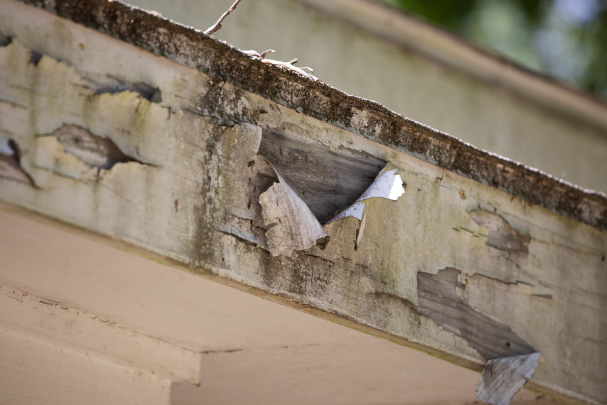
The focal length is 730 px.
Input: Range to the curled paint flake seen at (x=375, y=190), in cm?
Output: 71.2 cm
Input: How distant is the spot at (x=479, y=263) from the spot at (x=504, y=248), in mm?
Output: 41 mm
